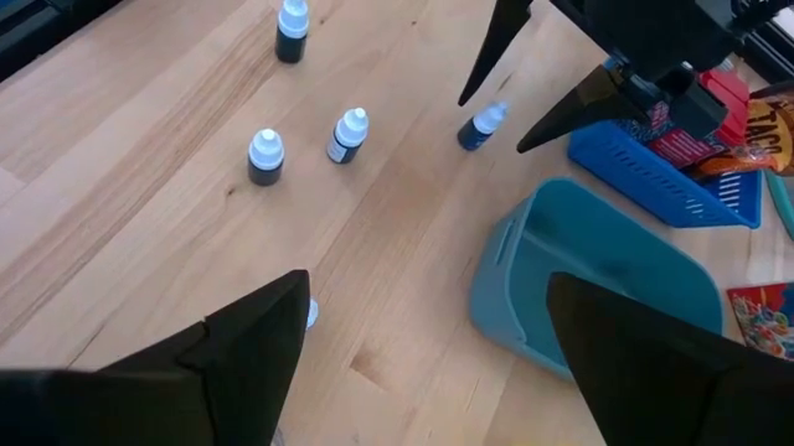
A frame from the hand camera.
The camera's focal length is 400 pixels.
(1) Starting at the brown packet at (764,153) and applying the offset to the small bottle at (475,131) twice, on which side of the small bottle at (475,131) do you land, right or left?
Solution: Left.
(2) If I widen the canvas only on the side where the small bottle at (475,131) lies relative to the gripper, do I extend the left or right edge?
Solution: Right.
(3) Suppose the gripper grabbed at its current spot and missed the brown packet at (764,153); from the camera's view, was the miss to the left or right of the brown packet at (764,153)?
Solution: Left.
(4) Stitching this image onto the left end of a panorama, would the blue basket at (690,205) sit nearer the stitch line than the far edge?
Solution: Yes.
